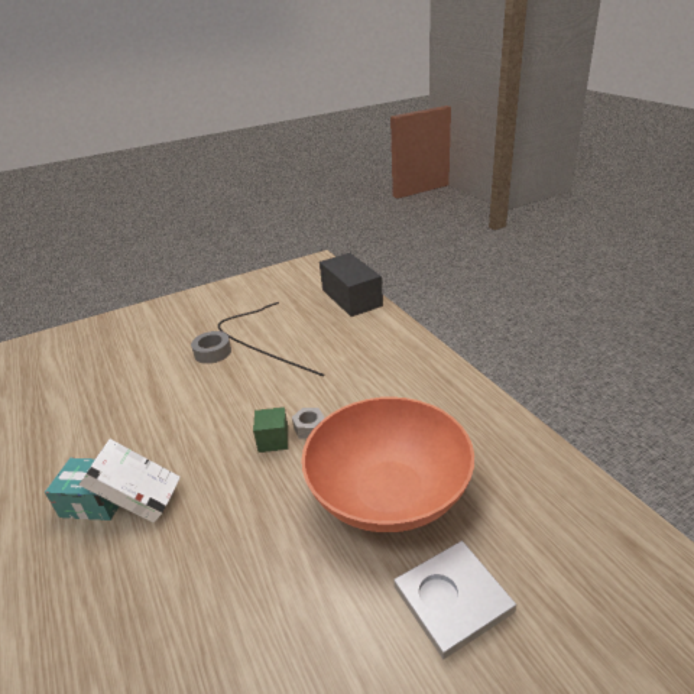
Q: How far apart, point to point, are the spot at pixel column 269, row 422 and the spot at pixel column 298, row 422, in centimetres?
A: approximately 3.4 cm
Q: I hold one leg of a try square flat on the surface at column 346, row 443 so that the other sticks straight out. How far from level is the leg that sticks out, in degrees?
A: approximately 43°
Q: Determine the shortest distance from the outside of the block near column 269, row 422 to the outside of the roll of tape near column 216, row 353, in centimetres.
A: approximately 15.7 cm
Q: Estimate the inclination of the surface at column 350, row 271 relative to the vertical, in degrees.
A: approximately 90°
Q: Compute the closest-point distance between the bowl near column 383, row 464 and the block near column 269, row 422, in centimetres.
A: approximately 4.4 cm
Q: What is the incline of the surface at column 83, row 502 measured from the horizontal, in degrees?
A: approximately 90°
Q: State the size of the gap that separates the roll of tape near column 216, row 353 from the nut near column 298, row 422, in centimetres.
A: approximately 17.1 cm
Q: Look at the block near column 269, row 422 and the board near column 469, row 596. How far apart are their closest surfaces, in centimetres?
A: approximately 19.4 cm
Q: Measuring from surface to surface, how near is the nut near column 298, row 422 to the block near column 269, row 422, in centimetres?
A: approximately 0.5 cm
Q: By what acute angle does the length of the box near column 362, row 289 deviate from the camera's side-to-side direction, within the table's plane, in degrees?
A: approximately 62°
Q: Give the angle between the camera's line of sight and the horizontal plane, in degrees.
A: approximately 35°
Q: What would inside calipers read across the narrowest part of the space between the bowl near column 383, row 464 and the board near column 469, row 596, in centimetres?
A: approximately 2.6 cm
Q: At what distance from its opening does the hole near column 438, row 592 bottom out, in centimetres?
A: approximately 0.7 cm
